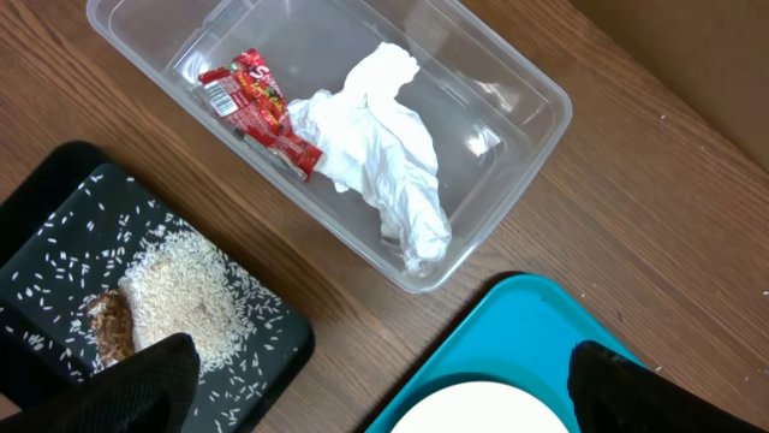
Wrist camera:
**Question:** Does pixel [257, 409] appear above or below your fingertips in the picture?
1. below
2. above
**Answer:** 1

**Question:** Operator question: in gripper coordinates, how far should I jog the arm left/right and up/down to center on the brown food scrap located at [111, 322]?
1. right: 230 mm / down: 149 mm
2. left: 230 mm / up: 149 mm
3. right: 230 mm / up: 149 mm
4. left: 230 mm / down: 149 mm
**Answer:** 4

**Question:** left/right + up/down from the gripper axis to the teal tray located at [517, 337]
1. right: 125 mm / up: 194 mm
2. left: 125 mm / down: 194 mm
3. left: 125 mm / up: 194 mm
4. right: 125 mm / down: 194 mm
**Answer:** 4

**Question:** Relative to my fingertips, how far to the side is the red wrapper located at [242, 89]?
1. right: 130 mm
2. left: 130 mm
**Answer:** 2

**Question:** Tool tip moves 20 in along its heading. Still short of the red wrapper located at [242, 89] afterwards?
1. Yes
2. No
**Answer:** 2

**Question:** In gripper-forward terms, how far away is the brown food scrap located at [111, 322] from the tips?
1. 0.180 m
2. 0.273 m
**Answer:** 1

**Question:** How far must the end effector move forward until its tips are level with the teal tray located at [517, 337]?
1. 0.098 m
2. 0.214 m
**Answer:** 2

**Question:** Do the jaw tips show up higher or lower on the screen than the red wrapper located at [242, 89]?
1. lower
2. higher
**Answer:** 1

